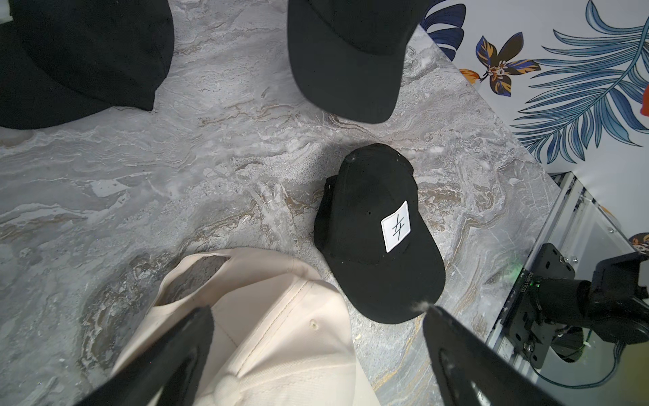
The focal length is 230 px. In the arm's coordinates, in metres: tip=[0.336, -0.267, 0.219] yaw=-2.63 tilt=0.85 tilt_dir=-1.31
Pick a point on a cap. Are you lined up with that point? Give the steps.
Cap: pixel (373, 239)
Going straight down, the gripper lands at: (287, 300)
Gap right in the image ≈ 0.107 m
Gap up in the image ≈ 0.058 m
Image right, in the arm's axes = (cos(yaw), sin(yaw)) = (cos(-2.63), sin(-2.63)) = (-0.872, -0.490)
Image up, in the arm's axes = (-sin(yaw), cos(yaw)) = (0.490, -0.872)
Move = gap right × image right + gap up × image up = 0.107 × (-0.872, -0.490) + 0.058 × (0.490, -0.872) = (-0.065, -0.103) m
New position = tip + move = (0.336, -0.267) + (-0.065, -0.103) = (0.271, -0.370) m
Length of the move = √((-0.065)² + (-0.103)²) = 0.122 m
Lined up (within 0.02 m)? 0.122 ≥ 0.02, so no
